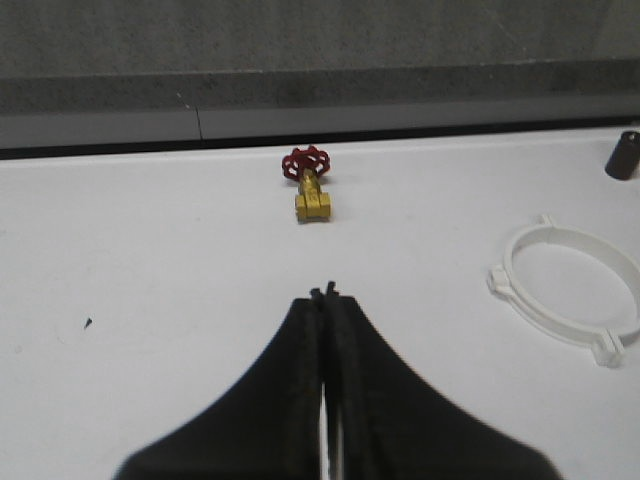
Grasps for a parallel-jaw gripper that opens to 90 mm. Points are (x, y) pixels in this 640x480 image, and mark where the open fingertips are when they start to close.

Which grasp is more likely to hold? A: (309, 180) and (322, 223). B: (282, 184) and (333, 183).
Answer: B

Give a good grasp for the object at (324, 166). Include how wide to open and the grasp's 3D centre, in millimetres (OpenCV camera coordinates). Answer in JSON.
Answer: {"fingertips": [[287, 193], [328, 191]], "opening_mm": 43, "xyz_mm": [-13, -27, 512]}

